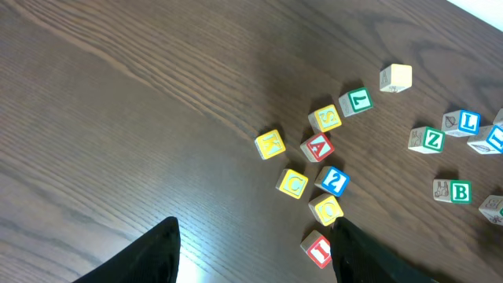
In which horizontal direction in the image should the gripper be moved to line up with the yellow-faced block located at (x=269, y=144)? right
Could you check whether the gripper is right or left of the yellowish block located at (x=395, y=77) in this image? left
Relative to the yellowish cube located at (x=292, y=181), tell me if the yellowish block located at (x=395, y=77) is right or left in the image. right
